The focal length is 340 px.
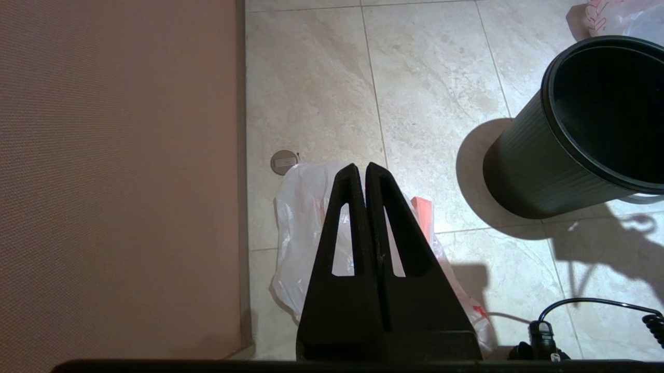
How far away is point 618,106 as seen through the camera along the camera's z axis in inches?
23.68

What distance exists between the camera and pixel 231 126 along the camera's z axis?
0.66 meters

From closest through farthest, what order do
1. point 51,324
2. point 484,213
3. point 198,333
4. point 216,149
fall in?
point 51,324, point 198,333, point 216,149, point 484,213

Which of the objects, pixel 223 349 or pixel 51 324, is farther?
pixel 223 349

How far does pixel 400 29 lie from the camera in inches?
35.70

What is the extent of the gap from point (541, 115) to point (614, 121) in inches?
9.93

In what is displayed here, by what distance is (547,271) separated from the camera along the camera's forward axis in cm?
67.3

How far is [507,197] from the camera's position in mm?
681

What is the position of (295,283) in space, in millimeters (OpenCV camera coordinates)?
(-63, 166, 606)

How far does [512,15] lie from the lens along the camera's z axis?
3.097 feet

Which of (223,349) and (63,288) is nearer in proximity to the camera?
(63,288)

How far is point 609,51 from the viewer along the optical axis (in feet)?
1.75

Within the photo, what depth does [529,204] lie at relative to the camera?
0.65 m

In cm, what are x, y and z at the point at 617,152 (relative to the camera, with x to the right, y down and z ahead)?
(52.7, -6.9, 61.6)

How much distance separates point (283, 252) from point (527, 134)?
1.524 feet

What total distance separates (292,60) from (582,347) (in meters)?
0.87

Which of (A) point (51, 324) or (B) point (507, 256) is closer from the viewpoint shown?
(A) point (51, 324)

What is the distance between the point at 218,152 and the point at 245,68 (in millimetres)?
355

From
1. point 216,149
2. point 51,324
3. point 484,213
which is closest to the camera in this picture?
point 51,324

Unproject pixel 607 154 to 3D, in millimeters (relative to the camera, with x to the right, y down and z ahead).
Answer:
(522, -68, 633)

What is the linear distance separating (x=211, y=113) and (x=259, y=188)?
0.20 meters

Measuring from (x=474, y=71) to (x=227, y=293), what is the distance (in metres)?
0.78

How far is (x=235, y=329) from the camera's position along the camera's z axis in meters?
0.55
